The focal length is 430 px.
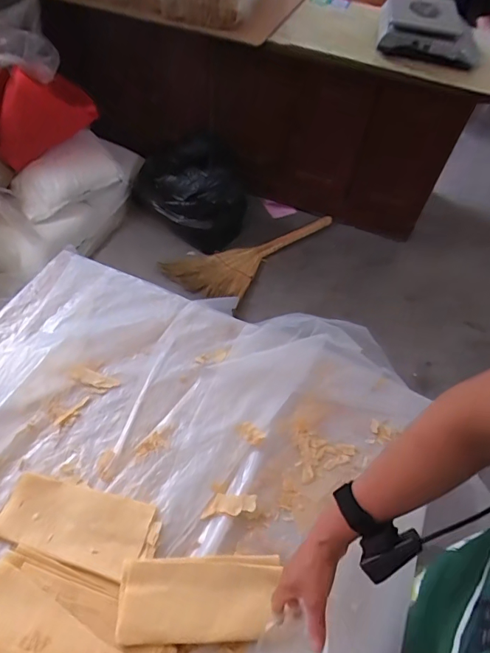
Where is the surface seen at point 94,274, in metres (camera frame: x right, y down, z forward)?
(-0.377, -0.130, 1.070)

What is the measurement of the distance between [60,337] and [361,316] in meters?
1.20

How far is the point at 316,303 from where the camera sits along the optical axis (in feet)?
5.82

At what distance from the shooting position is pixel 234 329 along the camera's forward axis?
0.99 m

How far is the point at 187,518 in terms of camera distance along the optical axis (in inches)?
29.72

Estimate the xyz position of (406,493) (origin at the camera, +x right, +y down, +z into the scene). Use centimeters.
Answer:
(16.9, 17.5, 44.6)

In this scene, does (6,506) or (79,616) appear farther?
(6,506)

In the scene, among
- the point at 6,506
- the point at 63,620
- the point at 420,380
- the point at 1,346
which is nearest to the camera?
the point at 63,620

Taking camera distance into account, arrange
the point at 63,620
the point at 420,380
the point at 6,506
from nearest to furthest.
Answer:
the point at 63,620 < the point at 6,506 < the point at 420,380

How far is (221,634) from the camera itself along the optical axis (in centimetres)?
65.1

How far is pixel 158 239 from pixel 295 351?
44.69 inches

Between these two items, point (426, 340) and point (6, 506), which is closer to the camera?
point (6, 506)

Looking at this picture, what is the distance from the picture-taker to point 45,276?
105.2 cm

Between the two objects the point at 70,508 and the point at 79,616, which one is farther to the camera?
the point at 70,508

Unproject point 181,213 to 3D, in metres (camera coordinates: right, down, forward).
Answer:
(-0.263, -0.467, 1.759)

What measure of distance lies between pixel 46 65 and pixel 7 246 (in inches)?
25.64

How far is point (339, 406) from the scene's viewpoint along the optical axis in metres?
0.89

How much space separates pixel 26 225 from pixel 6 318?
79.0 cm

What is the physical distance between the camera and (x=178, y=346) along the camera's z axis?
0.96m

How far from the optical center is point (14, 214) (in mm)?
1611

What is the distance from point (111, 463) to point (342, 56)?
1699mm

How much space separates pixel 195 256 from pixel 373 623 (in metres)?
1.41

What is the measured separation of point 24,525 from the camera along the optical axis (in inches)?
28.52
